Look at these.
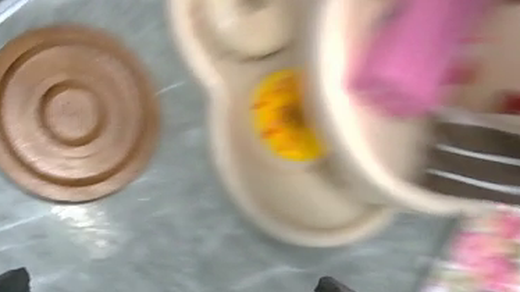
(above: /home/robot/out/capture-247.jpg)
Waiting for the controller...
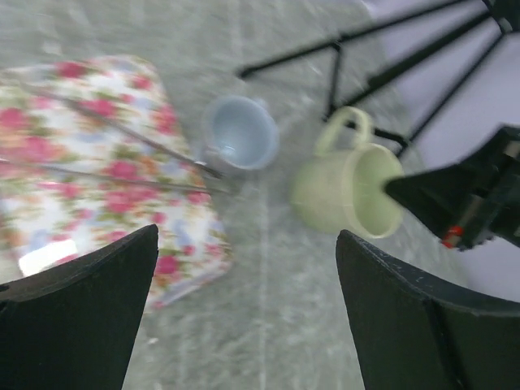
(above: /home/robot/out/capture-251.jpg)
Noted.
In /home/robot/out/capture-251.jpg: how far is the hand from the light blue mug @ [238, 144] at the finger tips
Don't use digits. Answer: Thirty centimetres
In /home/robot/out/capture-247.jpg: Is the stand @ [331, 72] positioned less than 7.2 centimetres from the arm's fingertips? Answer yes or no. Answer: No
